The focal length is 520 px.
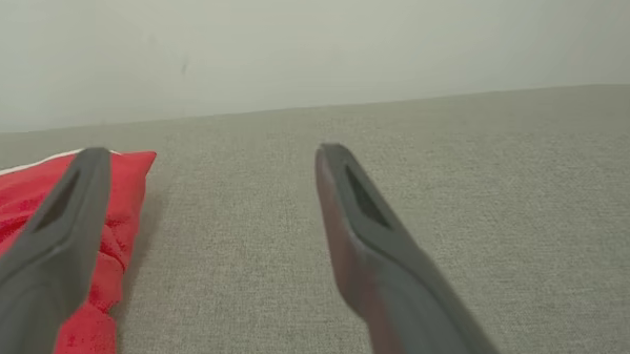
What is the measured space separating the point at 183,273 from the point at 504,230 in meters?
0.182

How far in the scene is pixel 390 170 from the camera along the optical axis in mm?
366

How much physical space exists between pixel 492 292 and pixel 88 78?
0.525 meters

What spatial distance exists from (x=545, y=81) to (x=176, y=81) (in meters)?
0.435

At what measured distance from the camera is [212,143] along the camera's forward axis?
0.416 meters

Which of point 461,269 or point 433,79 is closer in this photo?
point 461,269

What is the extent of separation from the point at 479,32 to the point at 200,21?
31.6 centimetres

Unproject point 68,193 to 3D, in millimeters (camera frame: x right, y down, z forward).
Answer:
(-46, 3, 92)

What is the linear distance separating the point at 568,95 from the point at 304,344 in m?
0.356

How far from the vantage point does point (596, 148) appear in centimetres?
38.5

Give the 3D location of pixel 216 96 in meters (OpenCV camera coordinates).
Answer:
(-0.122, -0.102, 0.626)

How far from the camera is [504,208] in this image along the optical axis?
1.076 feet

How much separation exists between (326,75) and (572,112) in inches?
10.67

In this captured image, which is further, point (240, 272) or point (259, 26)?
point (259, 26)

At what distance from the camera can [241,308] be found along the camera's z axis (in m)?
0.266

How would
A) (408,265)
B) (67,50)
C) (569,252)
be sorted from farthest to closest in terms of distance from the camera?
(67,50) → (569,252) → (408,265)

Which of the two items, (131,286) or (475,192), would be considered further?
(475,192)

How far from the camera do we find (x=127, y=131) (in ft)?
1.484

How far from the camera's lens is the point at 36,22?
565 mm

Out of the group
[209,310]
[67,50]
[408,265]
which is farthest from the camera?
[67,50]

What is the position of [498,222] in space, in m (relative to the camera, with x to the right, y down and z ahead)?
(0.104, 0.025, 0.318)

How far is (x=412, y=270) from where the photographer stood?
0.272 feet

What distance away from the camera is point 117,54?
0.590 meters
